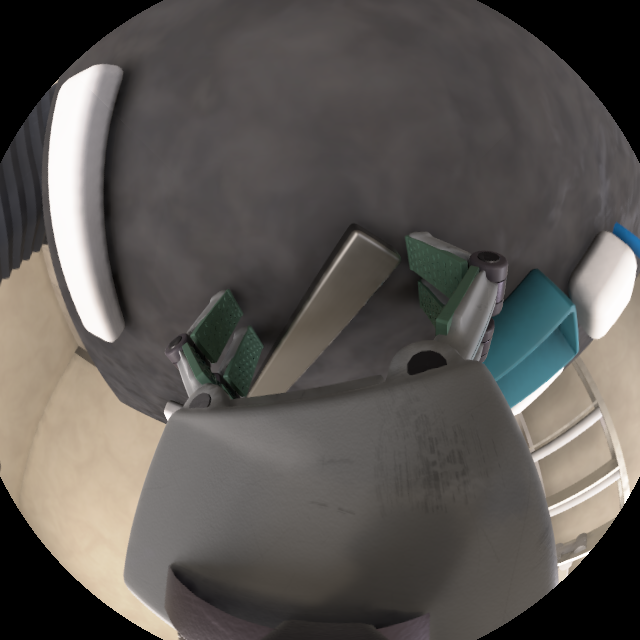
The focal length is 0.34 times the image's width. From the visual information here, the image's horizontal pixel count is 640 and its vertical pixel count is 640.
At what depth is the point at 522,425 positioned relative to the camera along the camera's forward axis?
1.42 meters

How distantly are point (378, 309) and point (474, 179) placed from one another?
102 millimetres

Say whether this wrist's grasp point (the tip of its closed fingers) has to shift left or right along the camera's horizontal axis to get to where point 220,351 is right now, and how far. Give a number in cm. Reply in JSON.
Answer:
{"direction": "left", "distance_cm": 5.7}

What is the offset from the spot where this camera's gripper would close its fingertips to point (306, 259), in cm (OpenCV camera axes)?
(-1.2, -1.9, -1.3)

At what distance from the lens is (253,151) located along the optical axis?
0.246ft

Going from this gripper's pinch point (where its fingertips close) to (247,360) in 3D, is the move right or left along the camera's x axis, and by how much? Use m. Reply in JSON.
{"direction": "left", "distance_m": 0.050}

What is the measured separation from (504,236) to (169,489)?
0.19m

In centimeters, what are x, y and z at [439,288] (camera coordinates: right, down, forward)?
(5.4, -1.4, 8.7)

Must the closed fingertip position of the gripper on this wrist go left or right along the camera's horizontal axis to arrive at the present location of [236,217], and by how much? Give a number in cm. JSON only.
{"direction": "left", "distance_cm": 4.8}

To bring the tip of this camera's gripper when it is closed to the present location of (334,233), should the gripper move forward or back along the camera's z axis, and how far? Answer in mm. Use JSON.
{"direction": "back", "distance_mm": 24}

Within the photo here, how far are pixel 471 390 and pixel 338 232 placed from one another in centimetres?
9.6

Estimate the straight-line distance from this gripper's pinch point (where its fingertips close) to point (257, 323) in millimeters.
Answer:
55

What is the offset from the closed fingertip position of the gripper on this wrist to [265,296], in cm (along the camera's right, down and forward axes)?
(-3.9, 0.0, 0.4)

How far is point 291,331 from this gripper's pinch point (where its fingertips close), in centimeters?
3.1

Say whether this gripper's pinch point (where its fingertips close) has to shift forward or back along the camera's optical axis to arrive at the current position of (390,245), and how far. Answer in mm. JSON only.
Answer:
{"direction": "back", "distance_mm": 24}

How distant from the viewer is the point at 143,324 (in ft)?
0.50

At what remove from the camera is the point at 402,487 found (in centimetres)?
2.1

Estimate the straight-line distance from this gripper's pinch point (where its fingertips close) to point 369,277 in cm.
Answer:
3.2

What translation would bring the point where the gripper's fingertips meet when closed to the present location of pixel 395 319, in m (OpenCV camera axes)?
(0.049, 0.014, 0.015)

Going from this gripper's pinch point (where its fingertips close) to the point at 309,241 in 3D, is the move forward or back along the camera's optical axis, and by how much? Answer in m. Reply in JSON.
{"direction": "back", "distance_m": 0.020}
